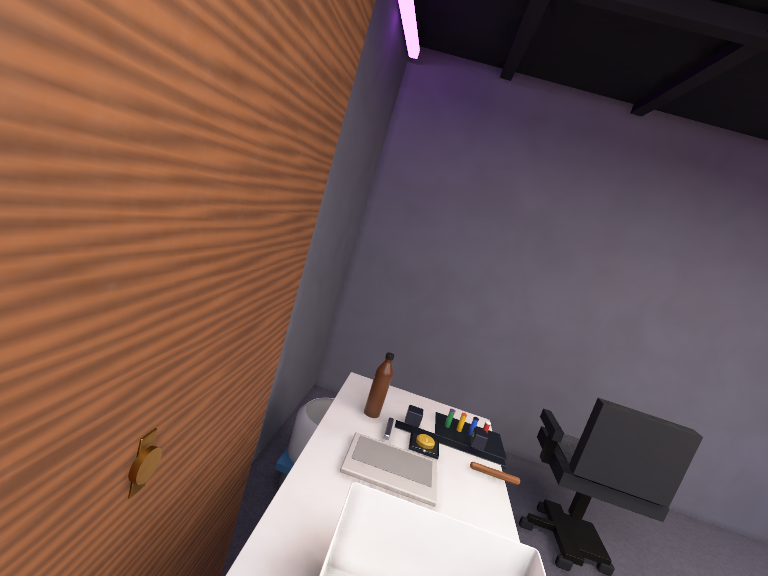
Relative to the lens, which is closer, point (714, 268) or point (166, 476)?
point (166, 476)

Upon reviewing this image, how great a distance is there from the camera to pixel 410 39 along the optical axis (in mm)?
2567

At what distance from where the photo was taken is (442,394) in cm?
329.0

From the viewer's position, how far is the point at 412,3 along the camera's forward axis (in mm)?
2208

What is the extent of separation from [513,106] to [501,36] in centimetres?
55.7

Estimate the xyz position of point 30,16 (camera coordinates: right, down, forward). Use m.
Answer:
(-0.290, -0.223, 0.338)

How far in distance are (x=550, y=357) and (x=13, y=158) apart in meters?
3.257

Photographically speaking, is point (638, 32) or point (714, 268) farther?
point (714, 268)

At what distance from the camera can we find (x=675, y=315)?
2.965m

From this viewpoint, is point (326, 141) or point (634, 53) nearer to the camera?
point (326, 141)

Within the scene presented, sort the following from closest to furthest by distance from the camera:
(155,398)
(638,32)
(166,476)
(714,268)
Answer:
(155,398) < (166,476) < (638,32) < (714,268)

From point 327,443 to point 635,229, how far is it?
8.780ft

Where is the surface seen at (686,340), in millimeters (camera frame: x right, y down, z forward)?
(2186, 379, 2980)

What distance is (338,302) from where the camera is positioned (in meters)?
3.295

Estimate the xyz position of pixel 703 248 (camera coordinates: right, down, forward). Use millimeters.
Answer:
(2227, -275, 2875)

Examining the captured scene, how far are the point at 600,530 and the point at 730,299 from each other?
1827mm

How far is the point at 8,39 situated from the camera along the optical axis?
329 millimetres

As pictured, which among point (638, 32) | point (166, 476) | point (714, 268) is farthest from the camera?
point (714, 268)

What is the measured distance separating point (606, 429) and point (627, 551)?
3.681 ft

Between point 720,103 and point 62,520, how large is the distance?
11.056ft

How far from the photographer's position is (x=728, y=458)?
3063 millimetres

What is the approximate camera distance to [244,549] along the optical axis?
0.888 meters

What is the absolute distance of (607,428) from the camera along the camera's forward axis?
202.5 cm
